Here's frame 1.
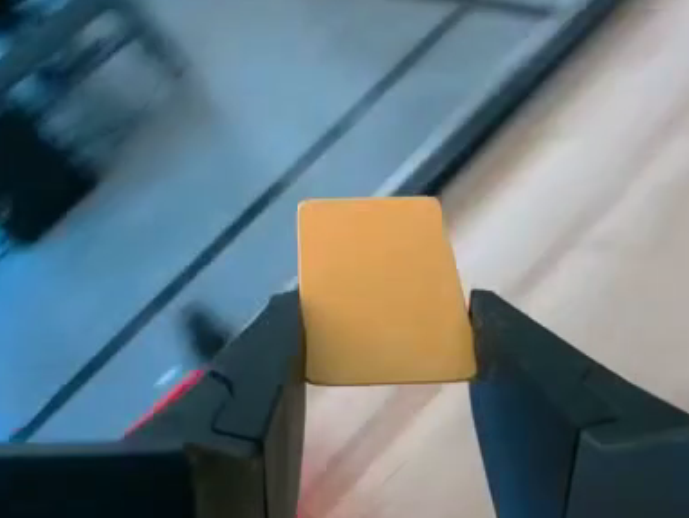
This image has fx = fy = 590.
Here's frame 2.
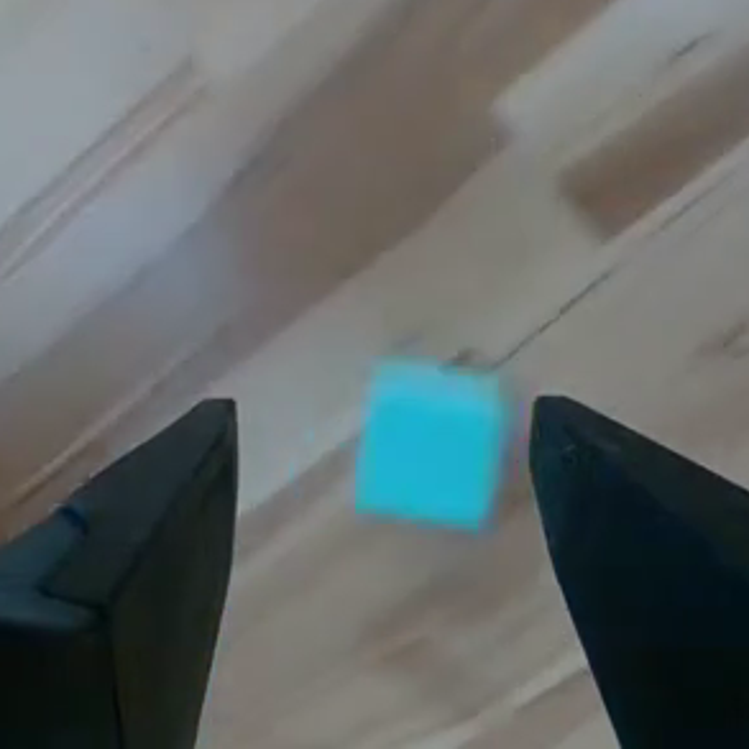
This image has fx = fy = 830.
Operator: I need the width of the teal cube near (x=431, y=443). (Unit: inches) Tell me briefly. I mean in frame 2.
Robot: Approximately 1.3 in.
